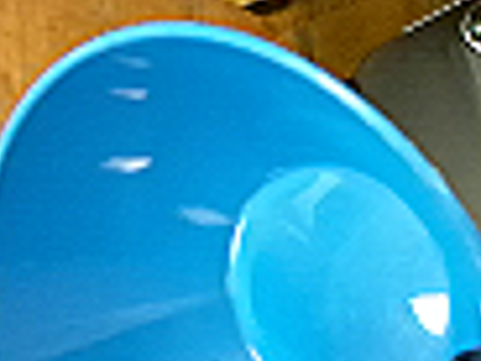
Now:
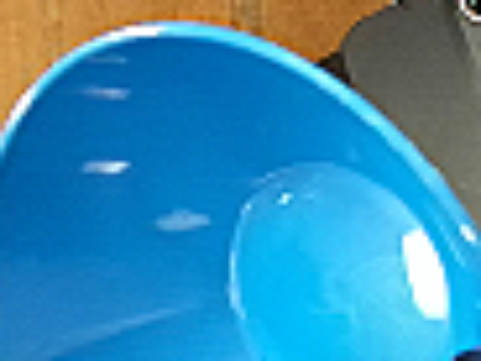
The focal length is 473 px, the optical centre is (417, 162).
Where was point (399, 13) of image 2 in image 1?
[409, 43]
